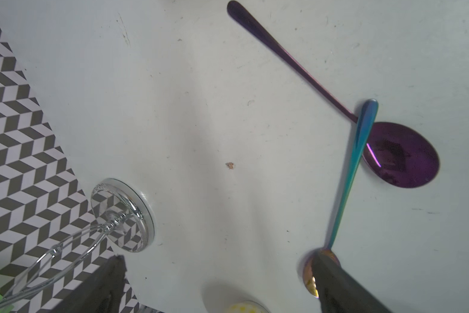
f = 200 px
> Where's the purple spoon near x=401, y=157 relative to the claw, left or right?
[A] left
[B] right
[B] right
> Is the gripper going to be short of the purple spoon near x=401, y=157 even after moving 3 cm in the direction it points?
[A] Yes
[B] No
[A] Yes
